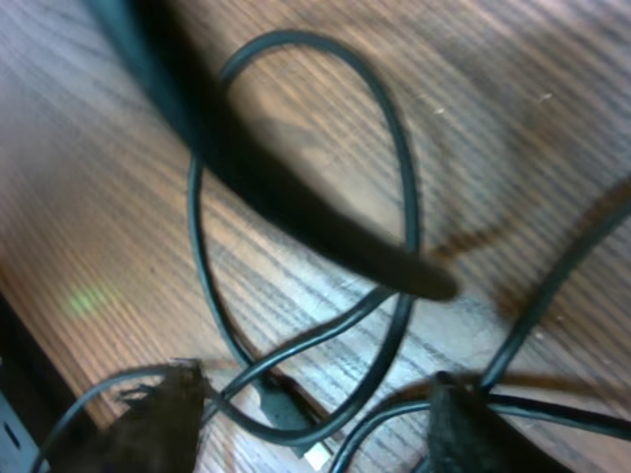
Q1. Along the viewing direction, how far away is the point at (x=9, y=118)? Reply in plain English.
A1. Looking through the camera, the point at (x=9, y=118) is about 21.3 cm away.

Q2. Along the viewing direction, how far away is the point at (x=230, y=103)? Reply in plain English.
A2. Looking through the camera, the point at (x=230, y=103) is about 14.4 cm away.

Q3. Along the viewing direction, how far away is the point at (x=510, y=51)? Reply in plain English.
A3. Looking through the camera, the point at (x=510, y=51) is about 10.1 cm away.

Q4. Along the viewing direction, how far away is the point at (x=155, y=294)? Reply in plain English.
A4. Looking through the camera, the point at (x=155, y=294) is about 18.3 cm away.

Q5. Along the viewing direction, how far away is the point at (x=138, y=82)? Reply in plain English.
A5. Looking through the camera, the point at (x=138, y=82) is about 16.4 cm away.

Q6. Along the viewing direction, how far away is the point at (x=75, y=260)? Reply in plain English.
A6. Looking through the camera, the point at (x=75, y=260) is about 20.8 cm away.

